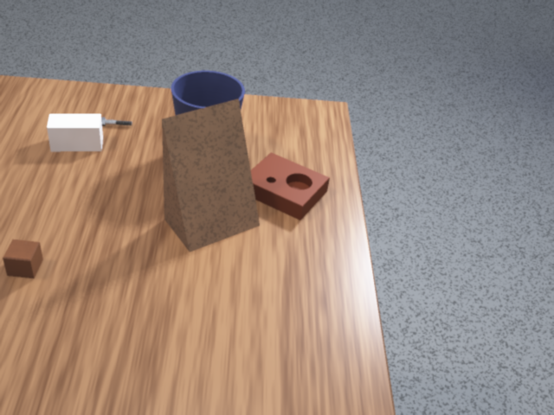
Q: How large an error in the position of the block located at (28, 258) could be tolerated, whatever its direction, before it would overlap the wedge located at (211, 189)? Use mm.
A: 127
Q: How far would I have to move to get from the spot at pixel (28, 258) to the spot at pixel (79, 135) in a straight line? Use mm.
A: 201
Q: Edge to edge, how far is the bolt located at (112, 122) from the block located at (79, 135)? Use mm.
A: 21
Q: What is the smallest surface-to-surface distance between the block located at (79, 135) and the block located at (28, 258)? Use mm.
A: 172
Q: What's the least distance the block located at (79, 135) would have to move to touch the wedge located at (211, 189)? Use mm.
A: 141
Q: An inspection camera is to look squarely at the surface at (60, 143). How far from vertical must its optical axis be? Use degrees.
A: 90
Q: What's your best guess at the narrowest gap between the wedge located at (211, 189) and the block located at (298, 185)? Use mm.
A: 10
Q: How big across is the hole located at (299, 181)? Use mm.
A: 29
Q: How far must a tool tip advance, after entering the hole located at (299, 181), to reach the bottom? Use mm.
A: 12
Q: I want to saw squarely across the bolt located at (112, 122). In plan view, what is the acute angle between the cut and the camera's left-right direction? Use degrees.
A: 84
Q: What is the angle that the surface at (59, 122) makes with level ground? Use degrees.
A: 0
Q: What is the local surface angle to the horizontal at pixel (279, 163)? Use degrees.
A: 0
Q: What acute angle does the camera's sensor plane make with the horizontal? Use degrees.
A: 50
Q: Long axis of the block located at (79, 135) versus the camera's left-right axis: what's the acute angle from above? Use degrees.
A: 8
